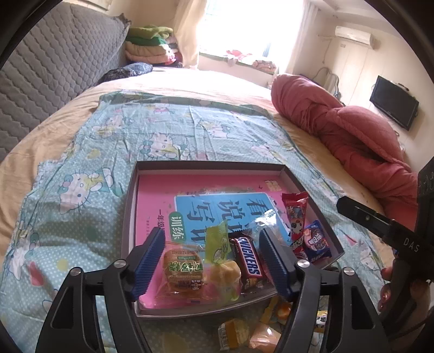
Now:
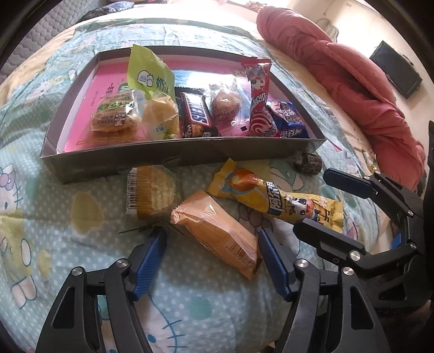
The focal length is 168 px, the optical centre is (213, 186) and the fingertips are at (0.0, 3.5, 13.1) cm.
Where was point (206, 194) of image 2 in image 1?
[263, 324]
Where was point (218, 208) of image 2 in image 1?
[274, 332]
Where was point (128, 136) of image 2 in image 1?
[202, 292]
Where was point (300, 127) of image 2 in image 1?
[325, 250]
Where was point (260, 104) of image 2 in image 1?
[298, 248]
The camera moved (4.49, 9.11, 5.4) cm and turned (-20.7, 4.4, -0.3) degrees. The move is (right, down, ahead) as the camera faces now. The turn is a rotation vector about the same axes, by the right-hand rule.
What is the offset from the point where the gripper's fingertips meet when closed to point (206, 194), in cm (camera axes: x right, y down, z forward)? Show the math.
Match in image 1: (263, 324)
Lens distortion: too large to triangulate
Estimated depth ≈ 12.3 cm
Right of the camera = (x - centre x) × depth / focal length = (206 - 213) × 12.3 / 168 = -0.5 cm
Down from the camera = (y - centre y) × depth / focal length = (194 - 186) × 12.3 / 168 = 0.6 cm
Offset = (right, down, depth) - fingertips = (-0.5, 0.6, 12.3) - (0.0, 3.5, 13.1) = (-0.5, -2.9, -0.8) cm
Between the fingers? no
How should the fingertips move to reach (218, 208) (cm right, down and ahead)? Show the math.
Match in image 1: (274, 332)
Lens distortion: too large to triangulate
Estimated depth ≈ 11.5 cm
Right of the camera = (x - centre x) × depth / focal length = (218 - 213) × 11.5 / 168 = 0.3 cm
Down from the camera = (y - centre y) × depth / focal length = (208 - 186) × 11.5 / 168 = 1.5 cm
Offset = (right, down, depth) - fingertips = (0.3, 1.5, 11.5) - (0.0, 3.5, 13.1) = (0.3, -2.0, -1.6) cm
Between the fingers? no
